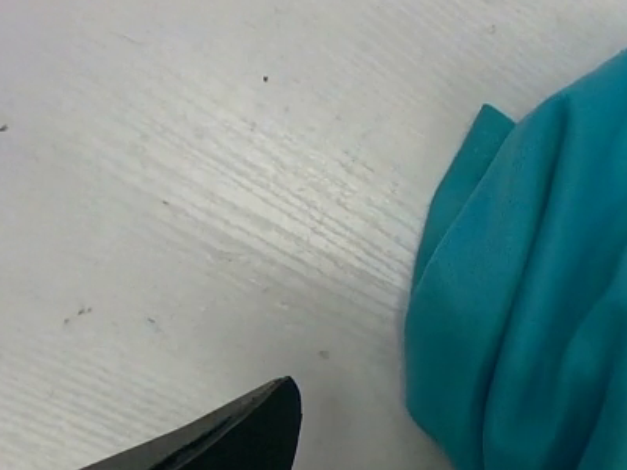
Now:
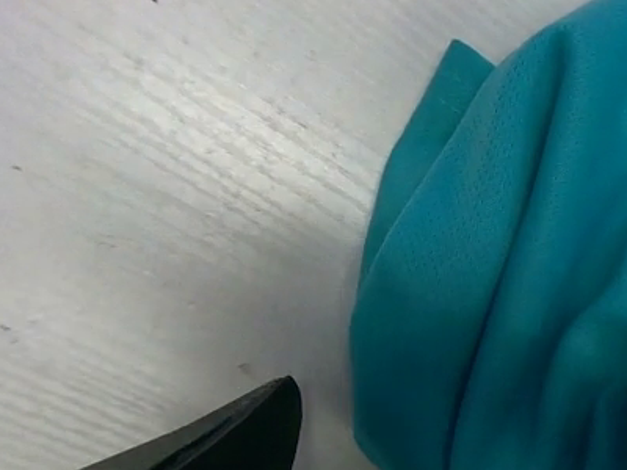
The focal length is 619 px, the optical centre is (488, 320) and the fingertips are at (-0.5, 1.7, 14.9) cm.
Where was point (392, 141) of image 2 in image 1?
[437, 181]
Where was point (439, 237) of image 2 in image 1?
[471, 256]
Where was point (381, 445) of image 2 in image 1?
[428, 417]
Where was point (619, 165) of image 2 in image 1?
[610, 194]
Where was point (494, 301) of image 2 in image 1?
[515, 302]
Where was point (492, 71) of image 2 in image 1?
[513, 128]
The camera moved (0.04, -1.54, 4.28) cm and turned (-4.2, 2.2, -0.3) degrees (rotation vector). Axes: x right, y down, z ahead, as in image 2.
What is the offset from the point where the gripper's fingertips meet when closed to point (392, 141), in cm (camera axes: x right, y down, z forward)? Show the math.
Match in image 1: (437, 181)
Lens distortion: small
With the camera's turn undone = (437, 181) rotated by (4.2, -2.2, 0.3) degrees = (413, 131)
Parallax in x = 413 - 392 = 21 px
Pixels from centre = 413 - 488 = -75 px
Depth = (focal length * move right - pixels from centre * move ahead) / parallax = (619 * 0.04 - (-75) * 4.28) / 21 = (24.76 - (-321)) / 21 = 345.76 / 21 = 16.5 cm
Right of the camera = (x - centre x) * depth / focal length = (392 - 488) * 16.5 / 619 = -2.6 cm
Down from the camera = (y - centre y) * depth / focal length = (141 - 320) * 16.5 / 619 = -4.8 cm
Offset = (right, down, depth) - fingertips = (-2.6, -4.8, 16.5) - (-0.5, 1.7, 14.9) = (-2.1, -6.5, 1.6) cm
Would the fingertips close on that exact spot? no
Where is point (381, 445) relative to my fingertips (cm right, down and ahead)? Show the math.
Match in image 1: (428, 417)
Lens distortion: small
With the camera's turn undone = (428, 417) rotated by (4.2, -2.2, 0.3) degrees = (404, 371)
Parallax in y = 371 - 445 = -74 px
Pixels from centre = 371 - 320 = 51 px
Depth = (focal length * move down - pixels from centre * move ahead) / parallax = (619 * (-1.54) - 51 * 4.28) / (-74) = (-953.26 - 218.28) / (-74) = -1171.54 / (-74) = 15.8 cm
Right of the camera = (x - centre x) * depth / focal length = (381 - 488) * 15.8 / 619 = -2.7 cm
Down from the camera = (y - centre y) * depth / focal length = (445 - 320) * 15.8 / 619 = 3.2 cm
Offset = (right, down, depth) - fingertips = (-2.7, 3.2, 15.8) - (-0.5, 1.7, 14.9) = (-2.2, 1.5, 0.9) cm
Would the fingertips close on that exact spot? maybe
